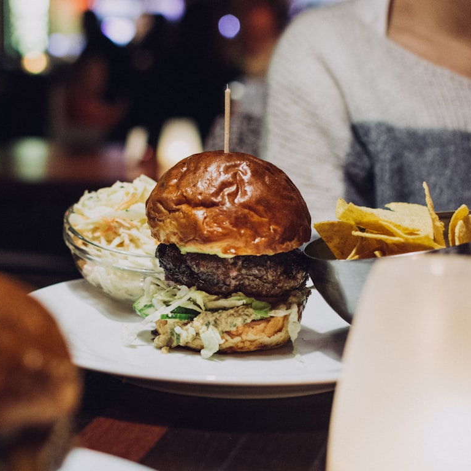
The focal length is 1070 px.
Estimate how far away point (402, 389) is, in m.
0.451
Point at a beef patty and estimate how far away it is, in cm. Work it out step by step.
Position in the image: (234, 271)
Endpoints: (159, 262), (308, 278)
Apparent size = √((308 − 159)² + (278 − 262)²) = 150 px
True size ≈ 10.0 cm
Depth = focal length × true size / apparent size = 1070 × 10.0 / 150 = 71.3 cm
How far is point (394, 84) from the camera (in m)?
1.071
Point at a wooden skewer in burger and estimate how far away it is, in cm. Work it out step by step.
Position in the image: (226, 254)
Endpoints: (224, 351), (226, 94)
Apparent size = √((226 − 224)² + (351 − 94)²) = 257 px
True size ≈ 17.0 cm
Depth = focal length × true size / apparent size = 1070 × 17.0 / 257 = 70.8 cm
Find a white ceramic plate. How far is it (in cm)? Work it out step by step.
Position in the image: (187, 367)
Endpoints: (32, 294), (340, 371)
Apparent size = √((340 − 32)² + (371 − 294)²) = 317 px
True size ≈ 20.6 cm
Depth = focal length × true size / apparent size = 1070 × 20.6 / 317 = 69.5 cm
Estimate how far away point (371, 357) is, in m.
0.456
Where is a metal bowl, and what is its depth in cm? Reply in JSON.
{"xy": [357, 271], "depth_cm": 65.4}
